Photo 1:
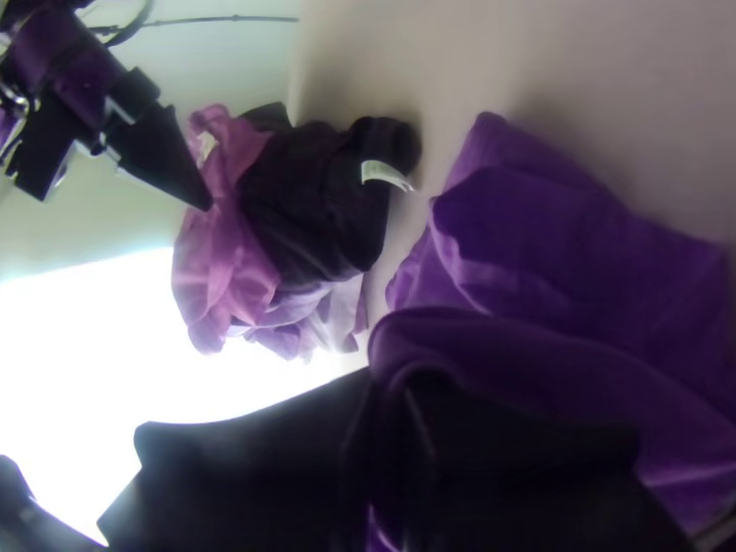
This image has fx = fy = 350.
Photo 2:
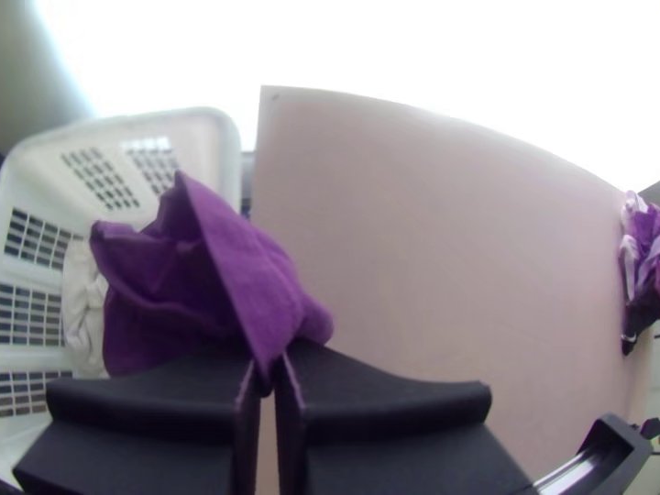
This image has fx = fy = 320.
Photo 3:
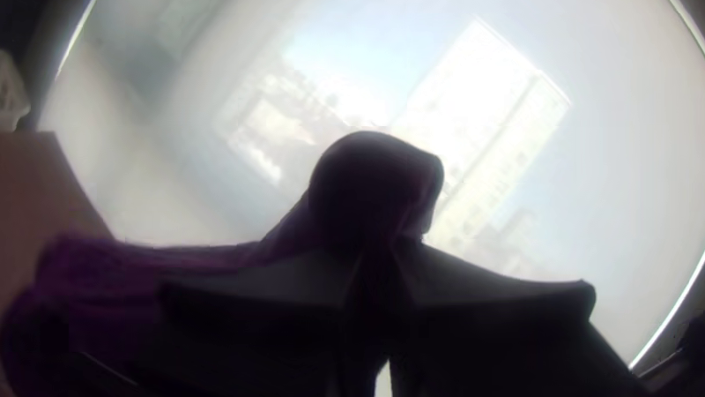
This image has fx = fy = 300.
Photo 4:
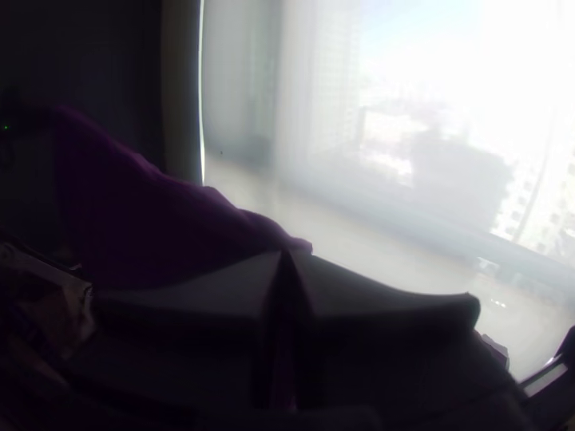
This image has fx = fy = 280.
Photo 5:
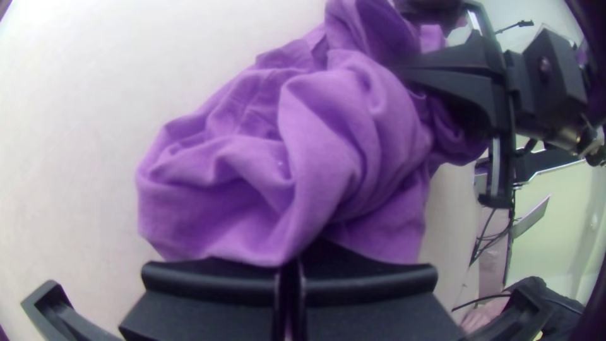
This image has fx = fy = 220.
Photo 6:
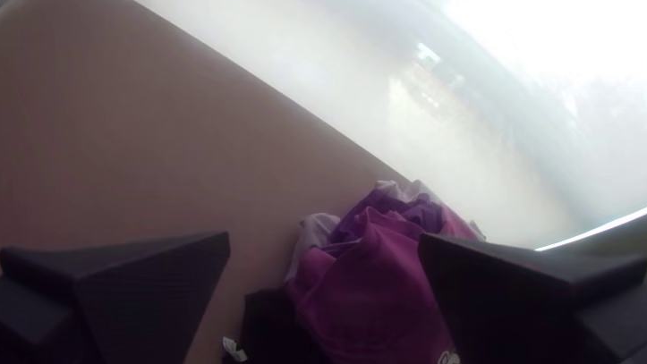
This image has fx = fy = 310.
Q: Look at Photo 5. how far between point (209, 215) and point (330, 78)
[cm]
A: 6.9 cm
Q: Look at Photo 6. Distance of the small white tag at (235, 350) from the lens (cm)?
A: 34.6 cm
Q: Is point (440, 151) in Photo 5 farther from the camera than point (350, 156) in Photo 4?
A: no
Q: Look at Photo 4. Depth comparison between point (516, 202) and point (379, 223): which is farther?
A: point (379, 223)
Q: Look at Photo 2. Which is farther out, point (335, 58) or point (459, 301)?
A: point (335, 58)
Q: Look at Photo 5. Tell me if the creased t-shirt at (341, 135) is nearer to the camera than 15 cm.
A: yes
